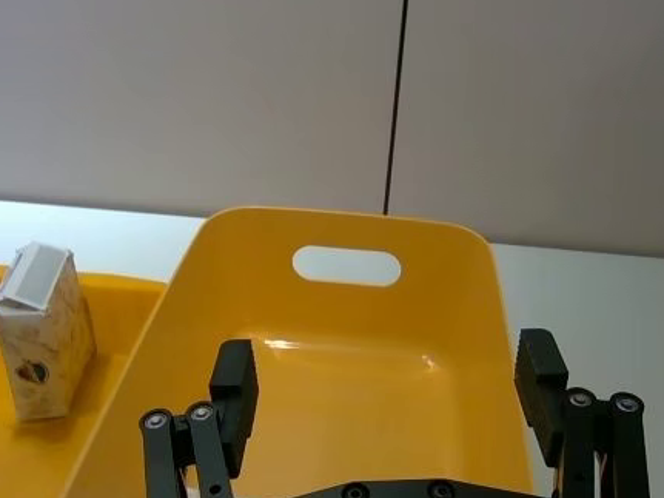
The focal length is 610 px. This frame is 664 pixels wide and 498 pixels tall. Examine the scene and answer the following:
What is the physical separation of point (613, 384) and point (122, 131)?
47.1cm

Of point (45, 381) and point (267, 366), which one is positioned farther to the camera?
point (267, 366)

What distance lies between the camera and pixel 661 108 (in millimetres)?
478

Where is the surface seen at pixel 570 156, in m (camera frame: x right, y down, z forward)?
(0.206, -0.079, 0.516)

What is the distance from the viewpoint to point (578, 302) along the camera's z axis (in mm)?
514

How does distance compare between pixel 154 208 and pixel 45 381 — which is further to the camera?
pixel 154 208

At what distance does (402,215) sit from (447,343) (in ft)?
0.547

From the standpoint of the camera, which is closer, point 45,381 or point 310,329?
point 45,381

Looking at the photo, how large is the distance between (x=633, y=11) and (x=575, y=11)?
0.042 metres

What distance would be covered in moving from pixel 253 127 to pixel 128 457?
333 millimetres

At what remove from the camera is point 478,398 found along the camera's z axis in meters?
0.372

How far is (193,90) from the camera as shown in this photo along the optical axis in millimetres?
535

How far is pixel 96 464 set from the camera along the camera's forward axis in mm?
260

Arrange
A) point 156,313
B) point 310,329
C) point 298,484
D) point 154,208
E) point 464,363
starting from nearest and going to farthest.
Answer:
point 156,313 < point 298,484 < point 464,363 < point 310,329 < point 154,208

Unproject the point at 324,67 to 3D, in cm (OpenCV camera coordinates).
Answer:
(-0.5, -14.7, 50.6)

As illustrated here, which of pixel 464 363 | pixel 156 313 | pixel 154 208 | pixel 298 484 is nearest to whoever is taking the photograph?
pixel 156 313

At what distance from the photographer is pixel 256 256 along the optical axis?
1.438ft

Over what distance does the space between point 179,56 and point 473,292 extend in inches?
12.21

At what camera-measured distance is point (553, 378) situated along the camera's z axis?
0.537ft

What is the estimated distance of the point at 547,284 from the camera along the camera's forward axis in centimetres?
53.4

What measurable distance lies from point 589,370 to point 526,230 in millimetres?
164

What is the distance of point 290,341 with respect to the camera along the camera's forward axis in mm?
481

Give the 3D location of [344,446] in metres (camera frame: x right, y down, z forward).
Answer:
(0.009, 0.134, 0.402)
